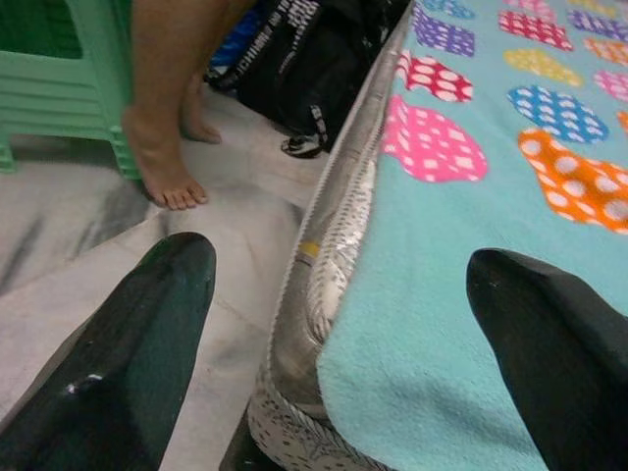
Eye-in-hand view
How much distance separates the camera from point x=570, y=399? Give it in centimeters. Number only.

6.6

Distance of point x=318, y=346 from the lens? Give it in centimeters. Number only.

23.2

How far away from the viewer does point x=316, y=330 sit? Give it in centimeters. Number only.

23.8

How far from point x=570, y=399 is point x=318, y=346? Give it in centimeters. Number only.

17.5

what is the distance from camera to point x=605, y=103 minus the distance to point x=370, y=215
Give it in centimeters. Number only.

26.6

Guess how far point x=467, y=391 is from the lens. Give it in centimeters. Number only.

21.5

